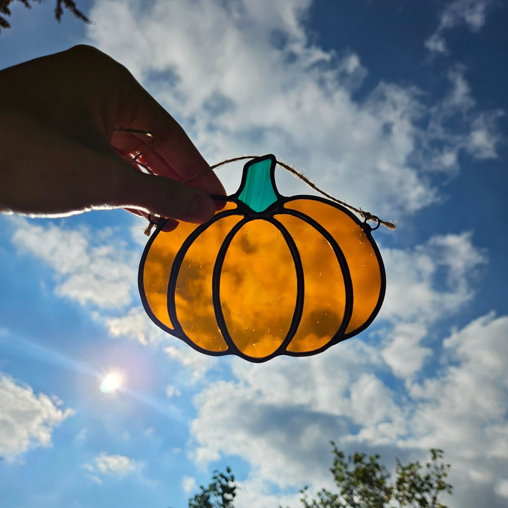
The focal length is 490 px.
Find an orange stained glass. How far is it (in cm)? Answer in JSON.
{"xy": [258, 289], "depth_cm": 25.9}
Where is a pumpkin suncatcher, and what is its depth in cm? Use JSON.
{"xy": [264, 272], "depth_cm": 26.2}
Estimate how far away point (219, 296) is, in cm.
25.8
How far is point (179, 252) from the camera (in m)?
0.258
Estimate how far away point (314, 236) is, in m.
0.260
